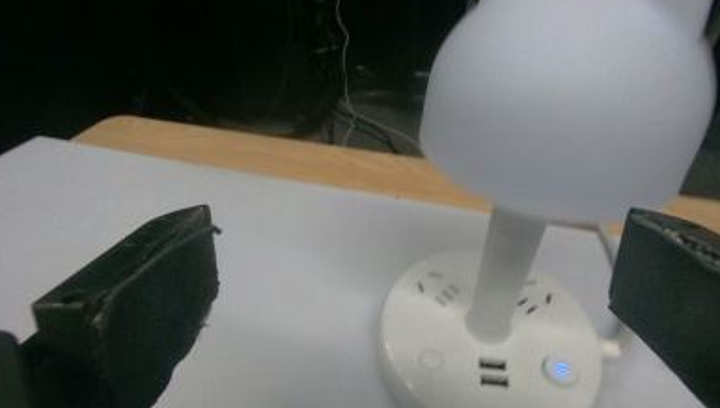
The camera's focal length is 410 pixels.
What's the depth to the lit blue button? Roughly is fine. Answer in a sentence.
The depth of the lit blue button is 20 centimetres.
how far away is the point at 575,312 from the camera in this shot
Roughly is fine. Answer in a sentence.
From where the picture was taken, the point at 575,312 is about 22 centimetres away.
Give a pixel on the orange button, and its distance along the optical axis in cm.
The camera can't see the orange button from here.
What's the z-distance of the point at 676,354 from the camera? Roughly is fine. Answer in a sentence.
As far as I can tell, the point at 676,354 is 7 centimetres from the camera.
